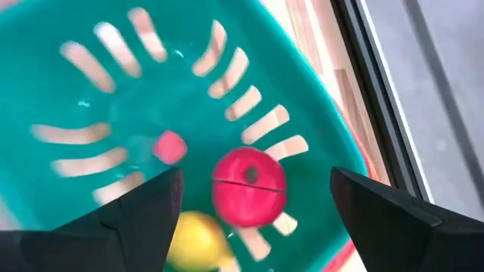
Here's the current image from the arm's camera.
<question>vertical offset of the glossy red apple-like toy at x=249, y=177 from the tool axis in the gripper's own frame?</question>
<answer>1.3 in down.</answer>
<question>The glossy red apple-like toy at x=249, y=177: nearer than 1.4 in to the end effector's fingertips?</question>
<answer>No.</answer>
